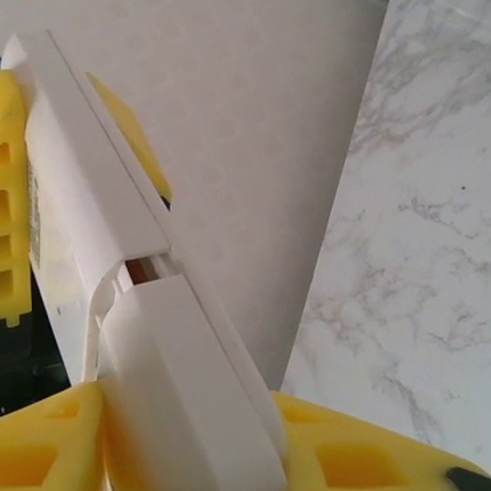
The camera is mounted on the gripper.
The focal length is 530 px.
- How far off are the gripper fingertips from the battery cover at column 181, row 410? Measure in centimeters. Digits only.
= 2.8
